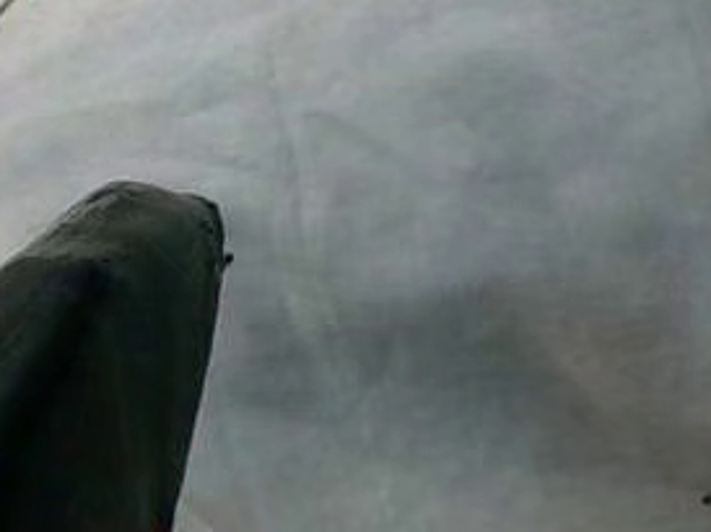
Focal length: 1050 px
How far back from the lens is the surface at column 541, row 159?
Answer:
about 7 in
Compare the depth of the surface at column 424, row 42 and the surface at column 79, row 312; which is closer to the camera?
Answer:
the surface at column 79, row 312
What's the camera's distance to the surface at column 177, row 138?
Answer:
about 8 in
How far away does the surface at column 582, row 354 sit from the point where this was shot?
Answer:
about 7 in
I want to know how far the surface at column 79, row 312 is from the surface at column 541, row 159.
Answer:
about 5 in
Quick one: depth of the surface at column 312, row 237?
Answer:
about 8 in
